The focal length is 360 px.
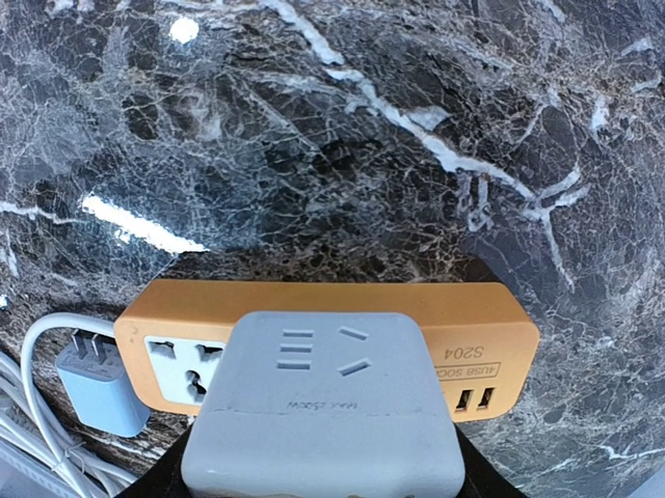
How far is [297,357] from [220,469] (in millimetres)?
34

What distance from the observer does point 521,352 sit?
11.2cm

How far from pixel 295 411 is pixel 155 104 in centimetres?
11.2

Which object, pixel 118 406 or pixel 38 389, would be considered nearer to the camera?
pixel 118 406

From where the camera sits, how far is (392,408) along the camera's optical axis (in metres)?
0.068

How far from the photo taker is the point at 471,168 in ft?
0.388

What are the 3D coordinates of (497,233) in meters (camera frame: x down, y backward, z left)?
(-0.006, -0.127, -0.068)

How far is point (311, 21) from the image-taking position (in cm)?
10.1

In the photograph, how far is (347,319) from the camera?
0.099m

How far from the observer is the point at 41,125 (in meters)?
0.115

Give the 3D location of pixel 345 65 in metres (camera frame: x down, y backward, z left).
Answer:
(-0.061, -0.107, -0.007)

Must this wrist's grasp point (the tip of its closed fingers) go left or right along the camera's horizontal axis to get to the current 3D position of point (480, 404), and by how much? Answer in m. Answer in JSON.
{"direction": "right", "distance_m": 0.063}

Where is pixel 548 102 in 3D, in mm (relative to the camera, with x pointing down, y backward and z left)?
(-55, -106, -83)

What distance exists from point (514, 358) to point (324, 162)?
3.88 inches

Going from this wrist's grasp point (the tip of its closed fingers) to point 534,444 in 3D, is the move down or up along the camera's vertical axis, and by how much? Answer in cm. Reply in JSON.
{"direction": "down", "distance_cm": 7.6}

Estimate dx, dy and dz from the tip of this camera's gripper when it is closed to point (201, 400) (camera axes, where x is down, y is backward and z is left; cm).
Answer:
(0.8, -3.4, 4.9)

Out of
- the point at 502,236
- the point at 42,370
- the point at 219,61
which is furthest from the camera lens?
the point at 42,370

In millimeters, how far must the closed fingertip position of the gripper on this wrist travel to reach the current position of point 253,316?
39

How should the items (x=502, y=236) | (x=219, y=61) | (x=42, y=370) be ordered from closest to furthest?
(x=219, y=61), (x=502, y=236), (x=42, y=370)

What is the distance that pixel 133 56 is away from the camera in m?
0.106

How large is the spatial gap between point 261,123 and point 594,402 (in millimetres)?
244

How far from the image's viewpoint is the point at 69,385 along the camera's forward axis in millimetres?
137

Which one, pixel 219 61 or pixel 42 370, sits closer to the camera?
pixel 219 61

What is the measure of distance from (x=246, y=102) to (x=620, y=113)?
149 mm

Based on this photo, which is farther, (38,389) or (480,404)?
(38,389)

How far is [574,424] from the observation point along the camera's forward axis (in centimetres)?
17.5
